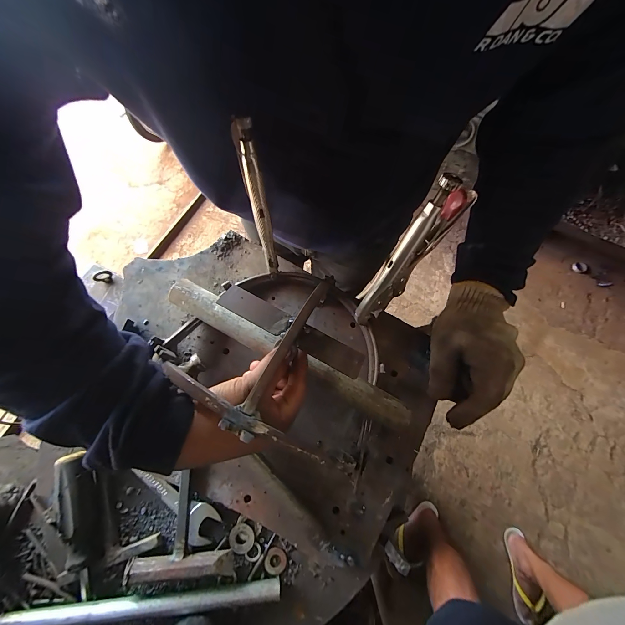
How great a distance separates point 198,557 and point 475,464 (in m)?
1.159

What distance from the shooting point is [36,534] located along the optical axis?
30.5cm

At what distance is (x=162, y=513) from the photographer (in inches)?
12.17

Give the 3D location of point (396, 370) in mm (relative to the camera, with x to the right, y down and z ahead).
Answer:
(104, 72, 348)

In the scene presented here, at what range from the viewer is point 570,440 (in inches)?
44.67

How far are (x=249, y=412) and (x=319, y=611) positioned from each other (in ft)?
0.846

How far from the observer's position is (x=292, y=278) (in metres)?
0.365

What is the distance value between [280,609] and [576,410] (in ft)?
4.711

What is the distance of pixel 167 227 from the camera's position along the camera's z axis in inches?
51.40

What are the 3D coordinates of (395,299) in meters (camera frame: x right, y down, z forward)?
(0.380, -0.057, 1.286)

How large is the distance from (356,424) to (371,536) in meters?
0.112

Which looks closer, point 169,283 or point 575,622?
point 169,283

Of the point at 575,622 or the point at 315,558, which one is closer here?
the point at 315,558

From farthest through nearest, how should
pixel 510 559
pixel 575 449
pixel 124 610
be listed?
pixel 575 449 → pixel 510 559 → pixel 124 610

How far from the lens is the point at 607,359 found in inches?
50.23

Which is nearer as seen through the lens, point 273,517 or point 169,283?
point 273,517

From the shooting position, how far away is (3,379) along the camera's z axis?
167 mm

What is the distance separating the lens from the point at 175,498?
308 millimetres

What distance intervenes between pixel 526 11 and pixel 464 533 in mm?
1362

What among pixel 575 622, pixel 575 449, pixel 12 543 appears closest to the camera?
pixel 12 543

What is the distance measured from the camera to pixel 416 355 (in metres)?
0.355

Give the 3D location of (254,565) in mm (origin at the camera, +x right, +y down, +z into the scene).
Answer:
(-62, 269, 300)

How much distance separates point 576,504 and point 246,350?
4.822 ft
